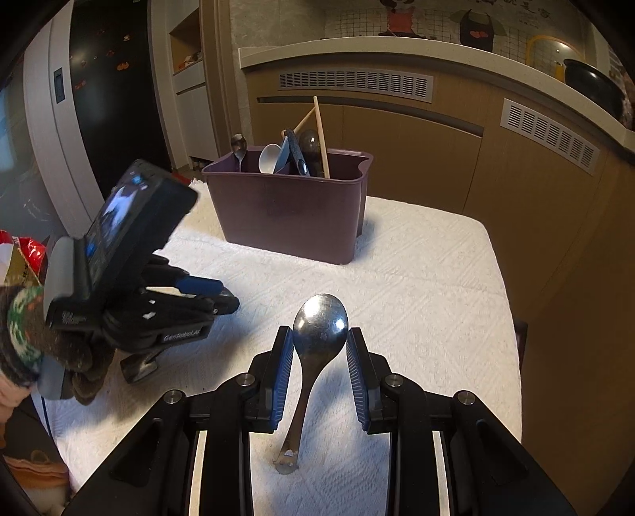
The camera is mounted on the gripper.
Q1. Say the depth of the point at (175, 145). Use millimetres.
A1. The camera is 1830 mm from the point at (175, 145).

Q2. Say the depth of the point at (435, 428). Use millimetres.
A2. The camera is 64 mm from the point at (435, 428).

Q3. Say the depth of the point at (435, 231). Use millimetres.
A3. The camera is 323 mm from the point at (435, 231).

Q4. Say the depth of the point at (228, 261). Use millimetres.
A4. The camera is 293 mm from the point at (228, 261).

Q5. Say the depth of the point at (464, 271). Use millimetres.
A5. The camera is 268 mm from the point at (464, 271).

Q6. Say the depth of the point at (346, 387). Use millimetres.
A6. The camera is 184 mm from the point at (346, 387).

